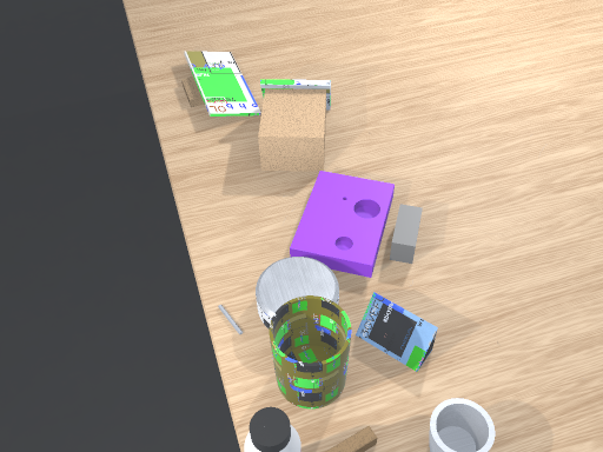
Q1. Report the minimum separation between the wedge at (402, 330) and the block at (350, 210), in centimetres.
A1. 4.8

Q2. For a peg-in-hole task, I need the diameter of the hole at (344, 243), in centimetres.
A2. 2.0

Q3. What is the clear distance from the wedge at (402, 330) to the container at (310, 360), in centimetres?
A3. 3.1

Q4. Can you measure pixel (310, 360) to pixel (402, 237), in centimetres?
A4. 17.1

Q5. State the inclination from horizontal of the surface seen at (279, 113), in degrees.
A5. 0

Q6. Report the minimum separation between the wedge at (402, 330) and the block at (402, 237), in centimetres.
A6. 7.7

